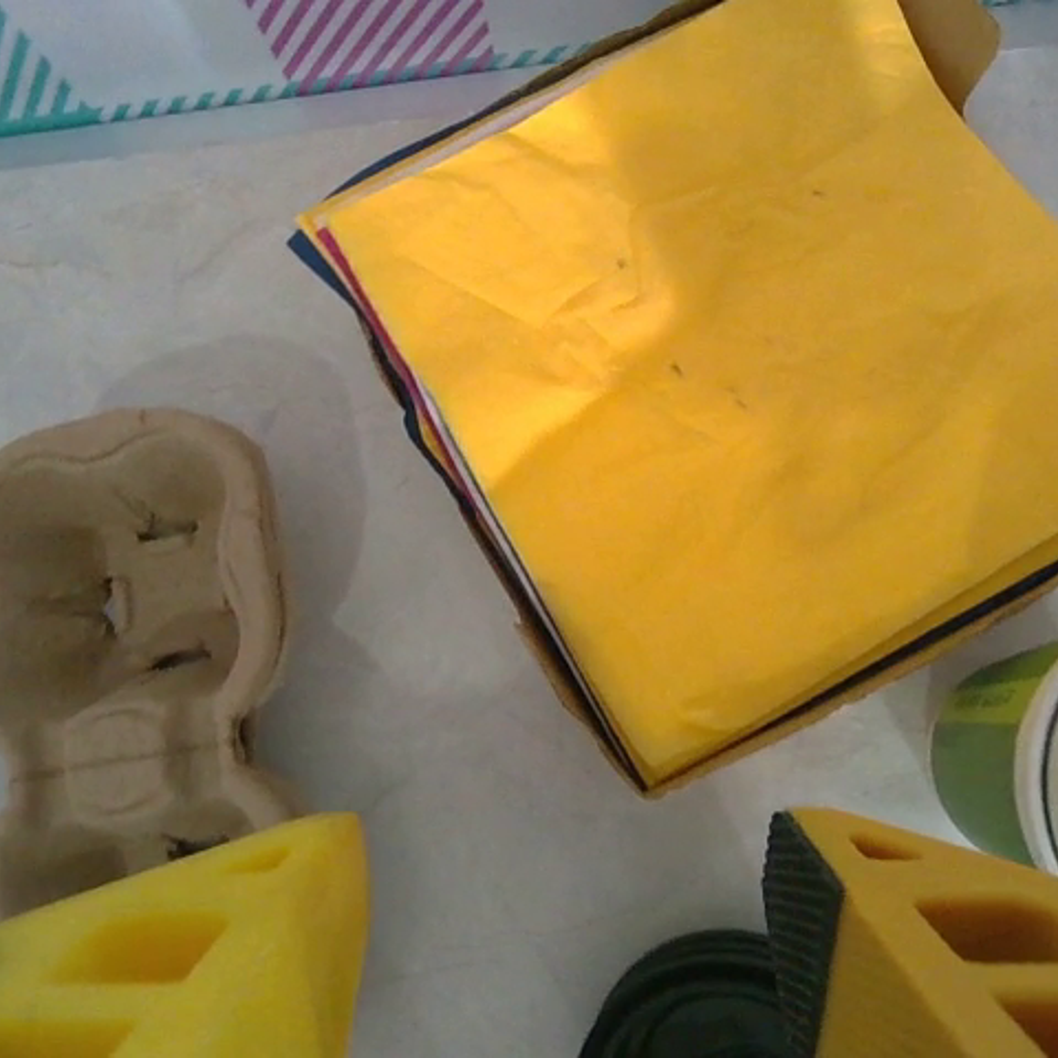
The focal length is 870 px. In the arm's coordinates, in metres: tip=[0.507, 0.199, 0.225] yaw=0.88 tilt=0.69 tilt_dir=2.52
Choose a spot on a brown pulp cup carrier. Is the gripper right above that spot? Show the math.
Brown pulp cup carrier: at (111, 594)
Spot straight below the gripper: (606, 773)
Offset right in the image ≈ -0.172 m
Offset up in the image ≈ 0.063 m
Image right, in the arm's axes = (cos(yaw), sin(yaw)) = (cos(0.88), sin(0.88)) = (0.637, 0.771)
Image up, in the arm's axes = (-sin(yaw), cos(yaw)) = (-0.771, 0.637)
Move = offset right × image right + offset up × image up = -0.172 × (0.637, 0.771) + 0.063 × (-0.771, 0.637) = (-0.158, -0.092) m
Target = tip + move = (0.507, 0.199) + (-0.158, -0.092) = (0.349, 0.107) m
Distance to move = √((-0.158)² + (-0.092)²) = 0.183 m
Lined up (within 0.02 m)? 0.183 ≥ 0.02, so no
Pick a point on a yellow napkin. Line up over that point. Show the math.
Yellow napkin: at (776, 375)
Spot straight below the gripper: (606, 773)
Offset right in the image ≈ 0.058 m
Offset up in the image ≈ 0.122 m
Image right, in the arm's axes = (cos(yaw), sin(yaw)) = (cos(0.88), sin(0.88)) = (0.637, 0.771)
Image up, in the arm's axes = (-sin(yaw), cos(yaw)) = (-0.771, 0.637)
Move = offset right × image right + offset up × image up = 0.058 × (0.637, 0.771) + 0.122 × (-0.771, 0.637) = (-0.057, 0.122) m
Target = tip + move = (0.507, 0.199) + (-0.057, 0.122) = (0.450, 0.321) m
Distance to move = √((-0.057)² + 0.122²) = 0.135 m
Lined up to begin with (within 0.02 m)? 0.135 ≥ 0.02, so no
